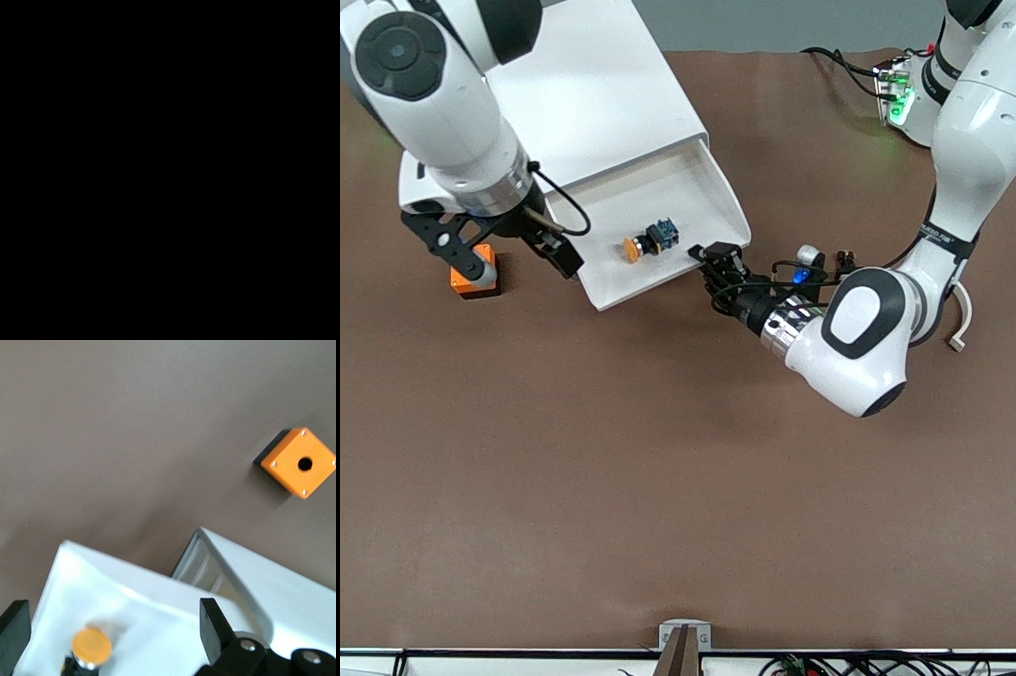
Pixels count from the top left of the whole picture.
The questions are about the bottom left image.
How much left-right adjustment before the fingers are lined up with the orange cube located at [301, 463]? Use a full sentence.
The lateral shift required before the jaws line up with the orange cube located at [301, 463] is 25.9 cm to the right.
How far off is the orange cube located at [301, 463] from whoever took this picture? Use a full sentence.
The range from the camera to the orange cube located at [301, 463] is 41.9 cm.
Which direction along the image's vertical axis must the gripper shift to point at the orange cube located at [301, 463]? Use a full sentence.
For the fingers to point right at the orange cube located at [301, 463], the wrist-cam view says move up.
